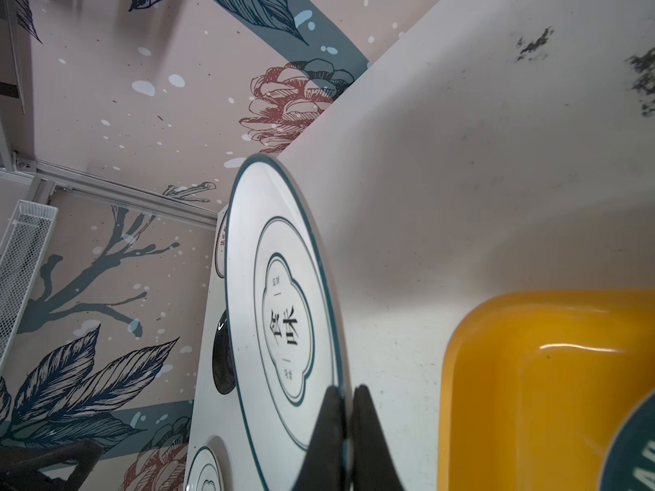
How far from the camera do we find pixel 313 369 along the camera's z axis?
0.131 m

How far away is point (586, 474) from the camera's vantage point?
0.504 ft

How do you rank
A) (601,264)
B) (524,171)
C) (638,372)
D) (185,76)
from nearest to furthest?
(638,372)
(601,264)
(524,171)
(185,76)

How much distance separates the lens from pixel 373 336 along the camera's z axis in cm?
30.2

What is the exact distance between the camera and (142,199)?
0.754 m

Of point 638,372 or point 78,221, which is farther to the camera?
point 78,221

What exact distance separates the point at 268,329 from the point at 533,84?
0.281m

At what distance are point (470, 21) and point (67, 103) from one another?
64.5cm

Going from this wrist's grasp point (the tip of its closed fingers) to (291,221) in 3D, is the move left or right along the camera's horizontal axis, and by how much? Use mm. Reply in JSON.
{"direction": "left", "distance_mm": 23}

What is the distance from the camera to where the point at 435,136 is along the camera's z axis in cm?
28.6

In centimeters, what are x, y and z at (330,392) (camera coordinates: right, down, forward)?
(0.1, 4.4, 8.9)

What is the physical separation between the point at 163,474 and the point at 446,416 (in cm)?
78.0

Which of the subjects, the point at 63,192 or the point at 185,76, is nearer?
the point at 185,76

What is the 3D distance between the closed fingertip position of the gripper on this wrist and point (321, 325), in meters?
0.032

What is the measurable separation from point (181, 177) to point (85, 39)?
12.22 inches

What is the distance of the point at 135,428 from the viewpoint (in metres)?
0.656

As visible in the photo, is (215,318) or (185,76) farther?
(215,318)

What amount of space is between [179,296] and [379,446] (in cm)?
82.0

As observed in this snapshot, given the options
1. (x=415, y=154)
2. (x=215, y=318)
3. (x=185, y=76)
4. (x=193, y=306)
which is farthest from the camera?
(x=193, y=306)

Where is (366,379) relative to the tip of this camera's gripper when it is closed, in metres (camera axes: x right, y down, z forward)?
(0.037, 0.086, 0.202)

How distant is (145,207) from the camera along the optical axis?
76.5cm

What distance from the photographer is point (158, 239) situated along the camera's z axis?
0.777 metres

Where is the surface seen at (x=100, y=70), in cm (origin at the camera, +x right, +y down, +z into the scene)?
(-35.3, -25.5, 45.4)

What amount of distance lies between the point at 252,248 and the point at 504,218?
200 mm

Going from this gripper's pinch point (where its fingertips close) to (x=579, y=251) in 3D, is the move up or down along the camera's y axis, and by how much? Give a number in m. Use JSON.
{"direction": "up", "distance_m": 0.045}

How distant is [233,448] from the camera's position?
48.6 centimetres

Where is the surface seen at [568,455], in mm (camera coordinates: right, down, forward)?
(149, 122, 161)
